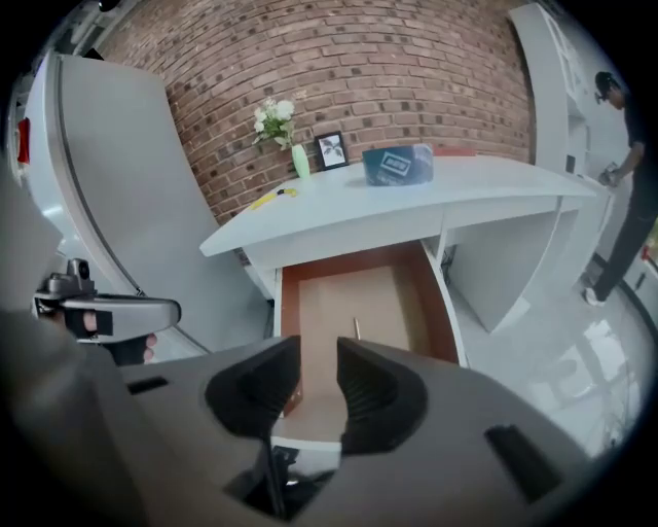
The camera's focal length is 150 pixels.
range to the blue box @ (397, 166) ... 0.14m
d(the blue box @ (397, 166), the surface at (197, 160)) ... 0.87m
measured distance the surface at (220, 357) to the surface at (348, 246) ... 0.20m
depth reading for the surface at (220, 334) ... 0.56m
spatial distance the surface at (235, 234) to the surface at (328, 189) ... 0.15m
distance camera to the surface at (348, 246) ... 0.23m
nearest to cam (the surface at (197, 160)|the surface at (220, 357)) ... the surface at (220, 357)
